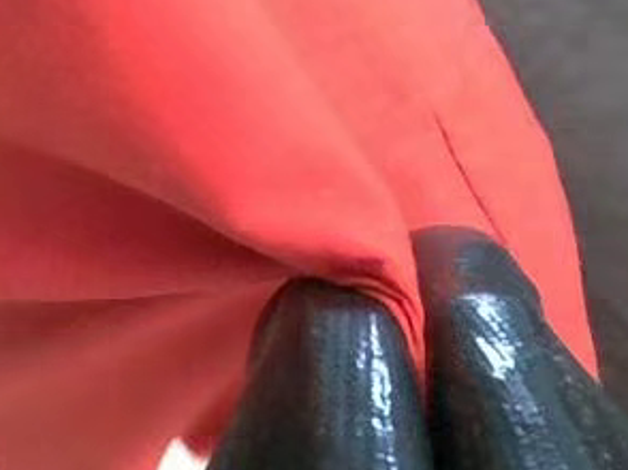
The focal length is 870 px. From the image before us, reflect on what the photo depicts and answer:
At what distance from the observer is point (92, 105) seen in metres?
0.085

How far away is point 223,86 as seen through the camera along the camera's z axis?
3.23 inches

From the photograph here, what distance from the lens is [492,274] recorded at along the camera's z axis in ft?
0.249

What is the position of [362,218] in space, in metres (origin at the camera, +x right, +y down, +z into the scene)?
(0.004, -0.001, 0.077)

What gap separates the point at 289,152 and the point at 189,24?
0.68 inches

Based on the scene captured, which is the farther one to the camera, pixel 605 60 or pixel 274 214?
pixel 605 60

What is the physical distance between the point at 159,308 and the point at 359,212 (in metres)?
0.036

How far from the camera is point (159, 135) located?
0.266 ft

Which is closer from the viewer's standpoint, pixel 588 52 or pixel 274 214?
pixel 274 214

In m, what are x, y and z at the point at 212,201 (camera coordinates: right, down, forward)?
(-0.009, -0.003, 0.078)

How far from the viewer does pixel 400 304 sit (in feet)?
0.239

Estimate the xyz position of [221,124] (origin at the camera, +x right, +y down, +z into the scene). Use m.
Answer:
(-0.009, -0.010, 0.080)

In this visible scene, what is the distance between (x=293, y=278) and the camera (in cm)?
7.5

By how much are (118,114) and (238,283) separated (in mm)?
20

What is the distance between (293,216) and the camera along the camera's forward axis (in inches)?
2.99

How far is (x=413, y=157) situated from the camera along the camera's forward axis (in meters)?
0.109

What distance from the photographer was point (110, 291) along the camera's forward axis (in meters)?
0.101

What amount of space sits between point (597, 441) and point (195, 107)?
4.5 centimetres

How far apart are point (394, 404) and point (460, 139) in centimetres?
6.2
